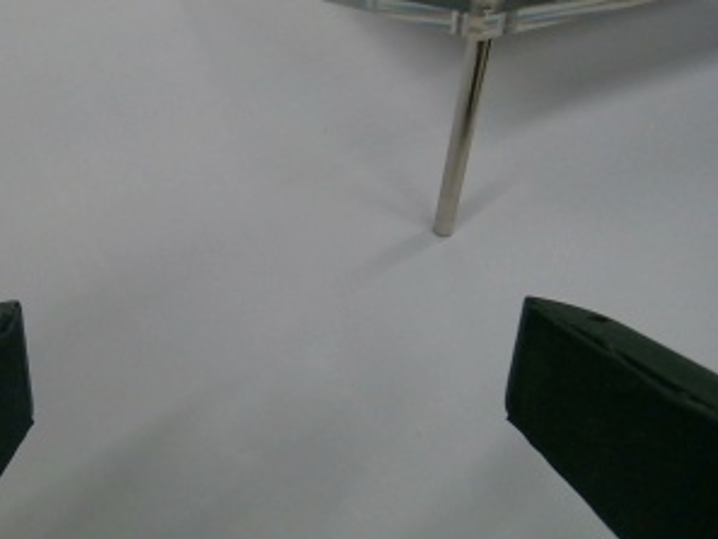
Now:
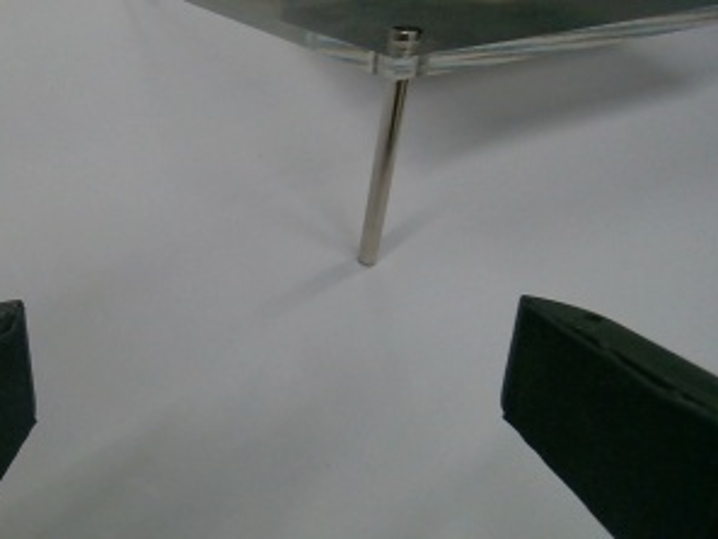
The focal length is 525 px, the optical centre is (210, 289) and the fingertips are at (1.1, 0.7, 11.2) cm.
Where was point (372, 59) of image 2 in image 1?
[455, 20]
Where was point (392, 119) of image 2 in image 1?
[473, 83]
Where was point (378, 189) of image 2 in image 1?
[456, 157]
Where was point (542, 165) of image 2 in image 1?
[628, 126]
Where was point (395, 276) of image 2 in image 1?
[468, 249]
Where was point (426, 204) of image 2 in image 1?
[503, 171]
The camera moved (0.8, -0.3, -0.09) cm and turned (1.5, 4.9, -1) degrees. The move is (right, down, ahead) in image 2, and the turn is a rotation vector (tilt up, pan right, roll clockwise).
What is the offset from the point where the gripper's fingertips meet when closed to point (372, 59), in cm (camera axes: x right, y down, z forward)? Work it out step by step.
Match in image 1: (455, 20)
Lens distortion: small
With the camera's turn undone = (455, 20) rotated by (-1.5, -4.9, 1) degrees = (404, 50)
Disparity in x = 404 - 372 = 32 px
Pixels from centre = 404 - 210 = 194 px
Depth = (focal length · move right - pixels from centre · move ahead) / disparity = (525 · 0.8 - 194 · (-0.09)) / 32 = (420 - (-17.46)) / 32 = 437.46 / 32 = 13.7 cm
Right of the camera = (x - centre x) · depth / focal length = (372 - 210) · 13.7 / 525 = 4.2 cm
Down from the camera = (y - centre y) · depth / focal length = (59 - 289) · 13.7 / 525 = -6.0 cm
From the fingertips = (right, down, depth) - fingertips = (4.2, -6.0, 13.7) - (1.1, 0.7, 11.2) = (3.1, -6.7, 2.5) cm
Would the fingertips close on that exact spot? no
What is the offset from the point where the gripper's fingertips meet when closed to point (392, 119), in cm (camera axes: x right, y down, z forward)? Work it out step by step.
Match in image 1: (473, 83)
Lens distortion: small
With the camera's turn undone = (473, 83) rotated by (-1.5, -4.9, 1) degrees = (420, 110)
Disparity in x = 420 - 392 = 28 px
Pixels from centre = 420 - 210 = 210 px
Depth = (focal length · move right - pixels from centre · move ahead) / disparity = (525 · 0.8 - 210 · (-0.09)) / 28 = (420 - (-18.9)) / 28 = 438.9 / 28 = 15.7 cm
Right of the camera = (x - centre x) · depth / focal length = (392 - 210) · 15.7 / 525 = 5.4 cm
Down from the camera = (y - centre y) · depth / focal length = (119 - 289) · 15.7 / 525 = -5.1 cm
From the fingertips = (right, down, depth) - fingertips = (5.4, -5.1, 15.7) - (1.1, 0.7, 11.2) = (4.3, -5.8, 4.5) cm
Would the fingertips close on that exact spot? no
